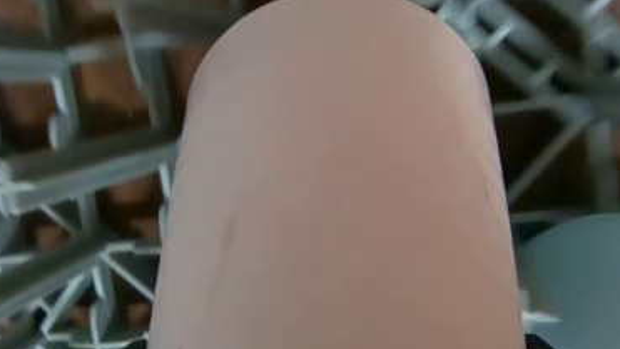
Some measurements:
real distance the spot at 315,5 to the spot at 520,40 (cm) = 9.9
real distance the spot at 238,171 to the spot at 241,279 (cm) = 1.8
real distance the spot at 112,299 to the spot at 450,169 (cm) = 17.9
